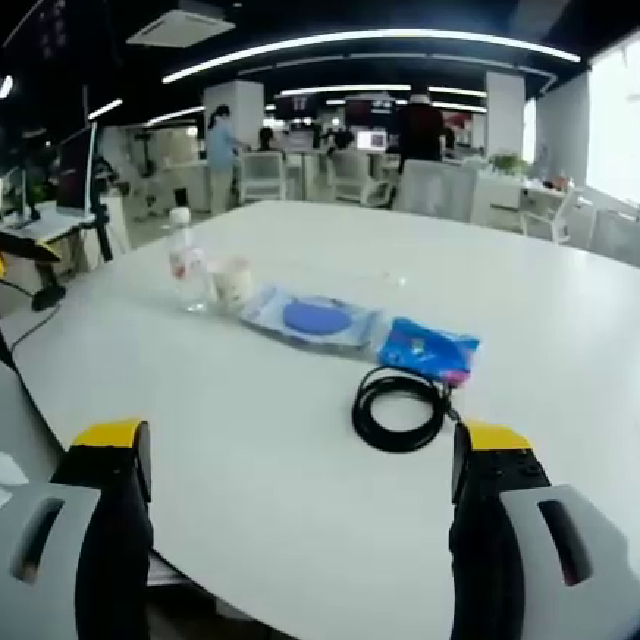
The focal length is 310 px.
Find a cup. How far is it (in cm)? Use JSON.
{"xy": [234, 281], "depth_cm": 48.1}
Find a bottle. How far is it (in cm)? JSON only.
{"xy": [187, 259], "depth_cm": 48.6}
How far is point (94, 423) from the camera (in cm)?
29.7
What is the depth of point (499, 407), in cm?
29.9
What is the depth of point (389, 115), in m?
3.101
